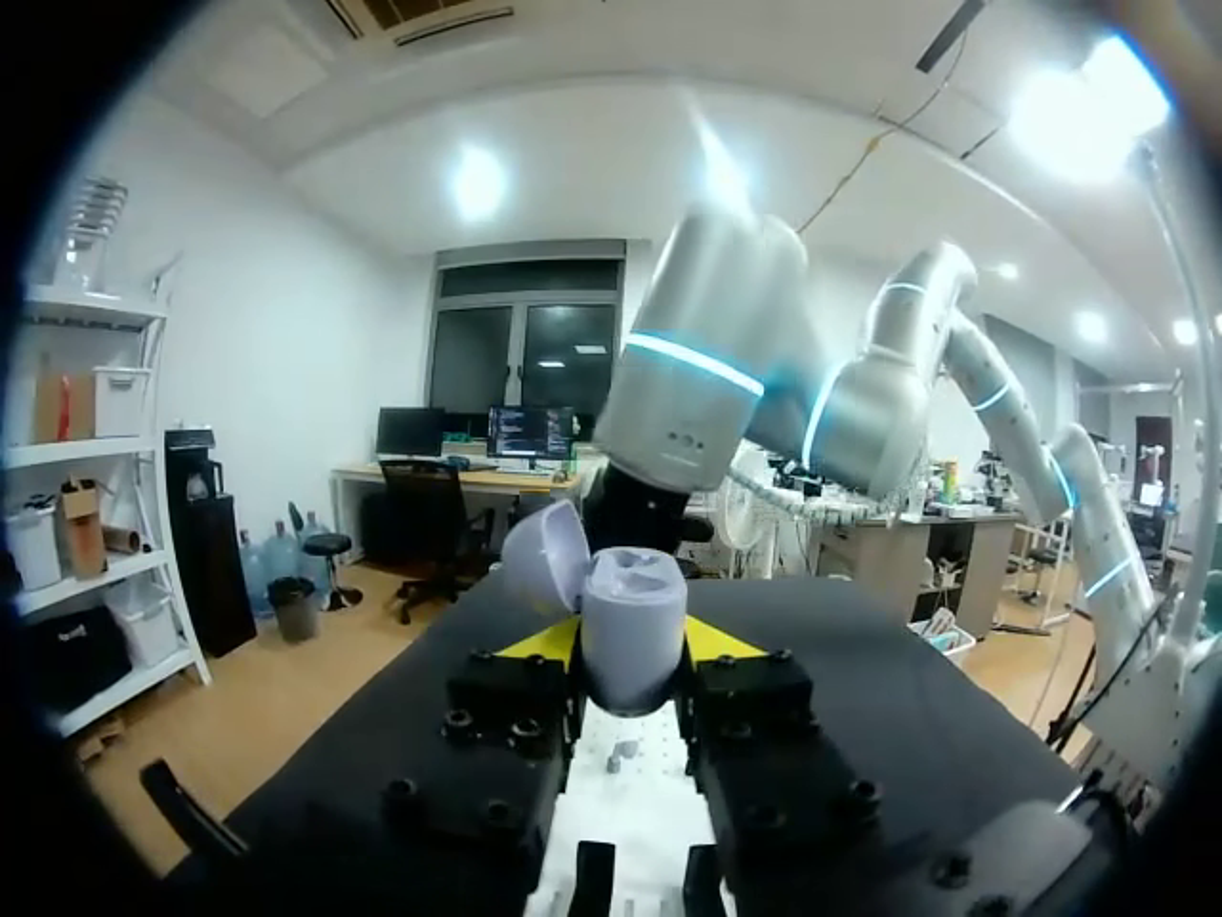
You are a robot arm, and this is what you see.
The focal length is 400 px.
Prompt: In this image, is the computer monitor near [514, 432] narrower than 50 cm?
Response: yes

